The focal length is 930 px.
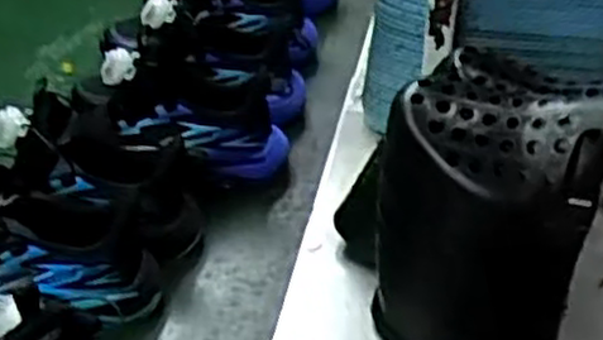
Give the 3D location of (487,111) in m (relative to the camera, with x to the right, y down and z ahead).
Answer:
(0.103, -0.032, 0.515)

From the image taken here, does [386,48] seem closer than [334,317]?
No

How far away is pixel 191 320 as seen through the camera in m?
0.70

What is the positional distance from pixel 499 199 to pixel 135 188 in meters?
0.31

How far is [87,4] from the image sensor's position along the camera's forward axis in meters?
1.19

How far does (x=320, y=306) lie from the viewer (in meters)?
0.68

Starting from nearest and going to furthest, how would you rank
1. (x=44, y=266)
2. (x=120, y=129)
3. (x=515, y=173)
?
1. (x=515, y=173)
2. (x=44, y=266)
3. (x=120, y=129)

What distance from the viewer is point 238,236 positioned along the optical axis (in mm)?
781

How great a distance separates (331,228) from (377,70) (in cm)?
18.0

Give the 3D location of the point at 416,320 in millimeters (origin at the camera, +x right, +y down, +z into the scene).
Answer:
(76, 99, 609)

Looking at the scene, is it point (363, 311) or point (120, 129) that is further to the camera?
point (120, 129)

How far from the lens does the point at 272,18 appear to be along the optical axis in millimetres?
983

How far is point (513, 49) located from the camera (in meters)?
0.79

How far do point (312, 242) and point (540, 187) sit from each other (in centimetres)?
27.6

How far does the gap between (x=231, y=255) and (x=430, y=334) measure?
8.26 inches

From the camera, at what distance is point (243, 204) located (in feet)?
2.72

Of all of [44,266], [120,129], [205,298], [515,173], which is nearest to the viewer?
[515,173]

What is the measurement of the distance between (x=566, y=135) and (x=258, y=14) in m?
0.54

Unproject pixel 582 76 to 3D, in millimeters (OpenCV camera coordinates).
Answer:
(242, -81, 796)

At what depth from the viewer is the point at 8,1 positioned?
1278 mm

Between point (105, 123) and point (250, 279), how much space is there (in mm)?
199

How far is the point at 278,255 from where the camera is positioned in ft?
2.50

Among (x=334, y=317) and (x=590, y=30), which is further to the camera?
(x=590, y=30)
